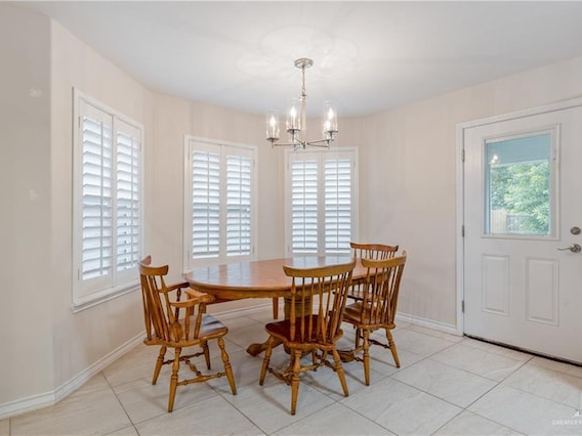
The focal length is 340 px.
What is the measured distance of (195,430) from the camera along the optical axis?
6.06 feet

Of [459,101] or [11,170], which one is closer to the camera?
[11,170]

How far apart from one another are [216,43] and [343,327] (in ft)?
9.59

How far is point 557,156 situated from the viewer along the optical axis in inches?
108

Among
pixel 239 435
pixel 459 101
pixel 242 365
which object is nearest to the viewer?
pixel 239 435

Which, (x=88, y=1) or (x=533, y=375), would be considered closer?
(x=88, y=1)

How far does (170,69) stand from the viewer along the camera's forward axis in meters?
2.80

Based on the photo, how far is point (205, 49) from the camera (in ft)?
8.08

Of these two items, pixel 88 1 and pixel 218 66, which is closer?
pixel 88 1

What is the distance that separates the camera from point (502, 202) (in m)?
3.09

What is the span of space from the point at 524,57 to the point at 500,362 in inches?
94.8

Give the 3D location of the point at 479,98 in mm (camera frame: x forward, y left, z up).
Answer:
(3206, -1758, 1119)

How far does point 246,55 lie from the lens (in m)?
2.55

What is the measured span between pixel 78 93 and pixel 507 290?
3.79 metres

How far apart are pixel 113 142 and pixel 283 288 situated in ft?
6.08

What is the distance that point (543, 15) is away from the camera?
6.92 feet

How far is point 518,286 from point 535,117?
1.44 m

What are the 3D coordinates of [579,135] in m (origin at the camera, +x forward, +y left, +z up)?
(2.65, -2.21, 0.63)

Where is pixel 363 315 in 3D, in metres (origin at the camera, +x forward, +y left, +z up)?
(2.40, -0.51, -0.69)

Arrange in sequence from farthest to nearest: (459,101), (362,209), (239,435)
1. (362,209)
2. (459,101)
3. (239,435)

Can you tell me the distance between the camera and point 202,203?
367cm

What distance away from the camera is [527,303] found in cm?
292

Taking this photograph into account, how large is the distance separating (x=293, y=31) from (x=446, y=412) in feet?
8.39
